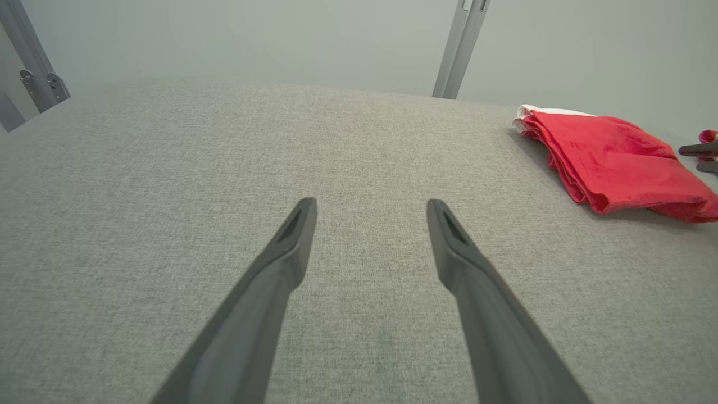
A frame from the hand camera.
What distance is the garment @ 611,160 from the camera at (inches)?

9.9 inches

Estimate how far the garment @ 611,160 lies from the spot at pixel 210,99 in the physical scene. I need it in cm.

43.6 centimeters

